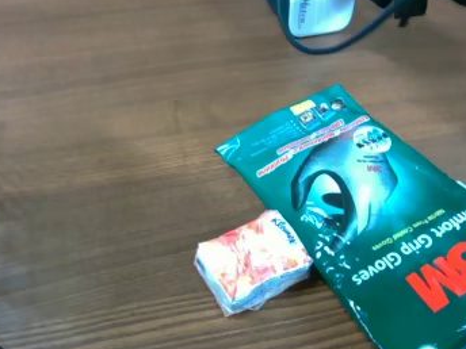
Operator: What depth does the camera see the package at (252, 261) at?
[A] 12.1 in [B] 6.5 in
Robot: [A] 12.1 in
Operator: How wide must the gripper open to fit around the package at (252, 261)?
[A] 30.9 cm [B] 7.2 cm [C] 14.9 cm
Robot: [B] 7.2 cm
